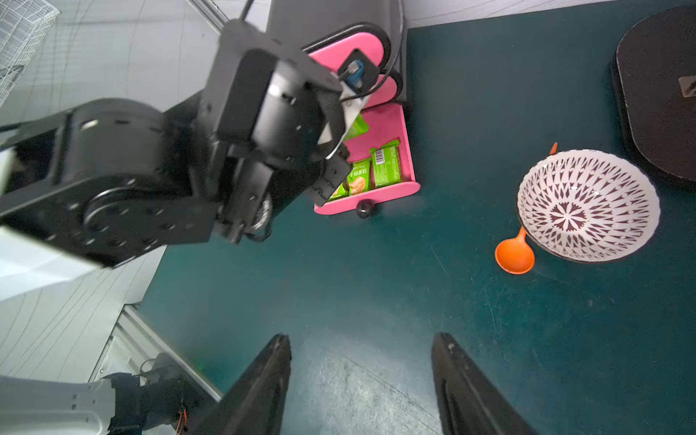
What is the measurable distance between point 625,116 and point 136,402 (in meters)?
0.777

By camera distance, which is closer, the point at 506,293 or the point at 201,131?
the point at 201,131

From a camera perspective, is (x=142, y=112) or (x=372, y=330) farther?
(x=372, y=330)

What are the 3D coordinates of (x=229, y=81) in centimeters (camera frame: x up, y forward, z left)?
(6.4, 12.8, 6.5)

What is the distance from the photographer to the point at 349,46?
0.306 m

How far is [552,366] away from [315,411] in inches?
12.02

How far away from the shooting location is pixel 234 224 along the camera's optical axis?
168 mm

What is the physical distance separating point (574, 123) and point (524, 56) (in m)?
0.137

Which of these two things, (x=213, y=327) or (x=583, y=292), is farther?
(x=213, y=327)

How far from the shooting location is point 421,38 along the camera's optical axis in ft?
1.600

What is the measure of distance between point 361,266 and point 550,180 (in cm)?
26.9

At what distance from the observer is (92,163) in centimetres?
11.2

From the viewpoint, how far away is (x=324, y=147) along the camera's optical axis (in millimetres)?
175

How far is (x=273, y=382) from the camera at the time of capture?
8.3 centimetres

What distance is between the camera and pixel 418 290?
1.130ft

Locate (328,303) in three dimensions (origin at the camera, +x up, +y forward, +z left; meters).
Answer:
(-0.136, 0.392, 0.039)

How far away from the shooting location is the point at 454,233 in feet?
1.147
